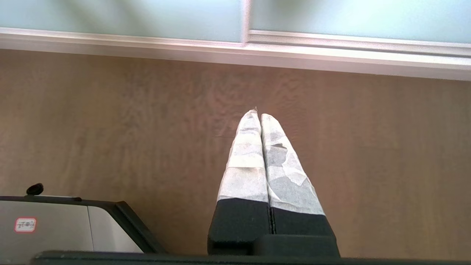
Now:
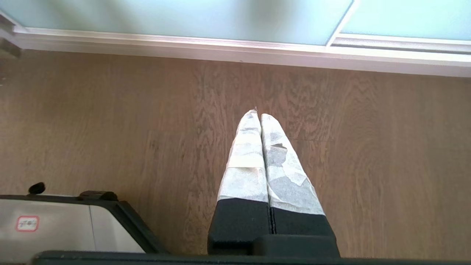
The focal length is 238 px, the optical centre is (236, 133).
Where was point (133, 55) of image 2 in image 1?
[65, 50]
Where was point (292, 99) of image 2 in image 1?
[220, 96]
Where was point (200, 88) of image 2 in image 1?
[129, 84]
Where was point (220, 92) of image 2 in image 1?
[148, 89]
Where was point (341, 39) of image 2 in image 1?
[264, 36]
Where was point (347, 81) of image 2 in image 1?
[276, 78]
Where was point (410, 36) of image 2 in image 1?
[331, 33]
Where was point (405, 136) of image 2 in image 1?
[332, 134]
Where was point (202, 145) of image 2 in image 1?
[127, 141]
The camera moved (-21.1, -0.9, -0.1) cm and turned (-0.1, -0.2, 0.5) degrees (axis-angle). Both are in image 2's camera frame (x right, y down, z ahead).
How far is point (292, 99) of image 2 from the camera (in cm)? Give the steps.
Same point in image 1: (220, 96)
Lens distortion: small
Corrected for the turn = (220, 96) rotated by (0.1, 0.2, -0.5) degrees = (221, 96)
Parallax in x = 221 - 292 = -71 px
Pixels from centre = 221 - 236 = -15 px
Depth = (focal length * move right - pixels from centre * move ahead) / parallax = (238 * (-21.1) - (-15) * (-0.1)) / (-71) = (-5021.8 - 1.5) / (-71) = -5023.3 / (-71) = 70.8 cm
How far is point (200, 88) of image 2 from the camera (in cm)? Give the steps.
Same point in image 1: (129, 84)
Lens distortion: small
Corrected for the turn = (129, 84) rotated by (0.1, 0.2, -0.5) degrees = (130, 85)
Parallax in x = 130 - 200 = -70 px
Pixels from centre = 130 - 236 = -106 px
Depth = (focal length * move right - pixels from centre * move ahead) / parallax = (238 * (-21.1) - (-106) * (-0.1)) / (-70) = (-5021.8 - 10.6) / (-70) = -5032.4 / (-70) = 71.9 cm
